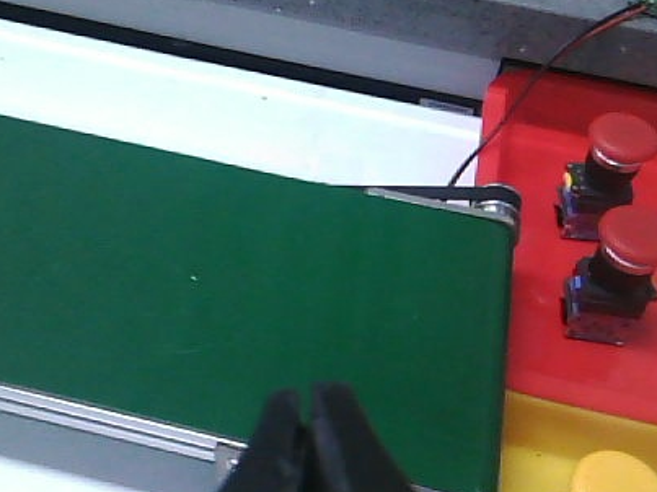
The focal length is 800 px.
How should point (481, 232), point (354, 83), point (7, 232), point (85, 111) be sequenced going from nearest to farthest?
1. point (7, 232)
2. point (481, 232)
3. point (85, 111)
4. point (354, 83)

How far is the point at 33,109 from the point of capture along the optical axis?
0.530 meters

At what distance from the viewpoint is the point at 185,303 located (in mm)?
356

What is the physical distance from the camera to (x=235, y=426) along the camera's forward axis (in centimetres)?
32.1

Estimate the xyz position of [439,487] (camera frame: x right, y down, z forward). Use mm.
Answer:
(42, 93, 313)

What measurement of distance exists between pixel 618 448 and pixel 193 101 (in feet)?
1.121

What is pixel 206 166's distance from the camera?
41.0cm

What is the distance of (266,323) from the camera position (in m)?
0.354

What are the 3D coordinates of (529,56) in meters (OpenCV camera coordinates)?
(0.127, -0.121, 0.515)

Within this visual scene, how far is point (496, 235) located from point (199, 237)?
14.6 cm

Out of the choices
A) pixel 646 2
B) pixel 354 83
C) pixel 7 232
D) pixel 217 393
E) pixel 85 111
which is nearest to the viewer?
pixel 217 393

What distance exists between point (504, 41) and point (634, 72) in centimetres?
8.2

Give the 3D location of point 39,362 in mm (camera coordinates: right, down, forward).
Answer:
(-119, 48, 330)

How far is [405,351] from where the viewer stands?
13.84 inches

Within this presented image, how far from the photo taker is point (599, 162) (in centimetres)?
45.2

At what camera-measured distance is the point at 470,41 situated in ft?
1.692

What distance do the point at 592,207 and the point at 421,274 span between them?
14.9 centimetres

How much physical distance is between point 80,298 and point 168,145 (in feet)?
0.623

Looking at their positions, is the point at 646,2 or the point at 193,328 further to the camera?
the point at 646,2

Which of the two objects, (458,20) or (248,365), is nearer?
(248,365)

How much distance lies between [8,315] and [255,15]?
0.943 feet

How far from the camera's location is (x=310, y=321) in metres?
0.356

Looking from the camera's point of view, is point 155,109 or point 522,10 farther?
point 155,109
